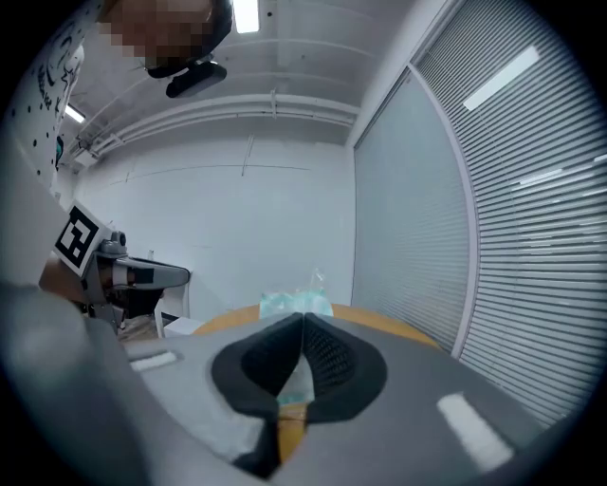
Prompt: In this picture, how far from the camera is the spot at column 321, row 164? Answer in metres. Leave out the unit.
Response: 1.70

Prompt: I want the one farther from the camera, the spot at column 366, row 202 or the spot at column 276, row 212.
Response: spot at column 276, row 212

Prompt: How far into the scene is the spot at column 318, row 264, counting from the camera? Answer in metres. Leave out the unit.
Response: 1.62

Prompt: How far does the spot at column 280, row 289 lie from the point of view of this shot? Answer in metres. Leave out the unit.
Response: 1.61

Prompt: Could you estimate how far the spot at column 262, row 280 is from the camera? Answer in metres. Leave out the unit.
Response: 1.60

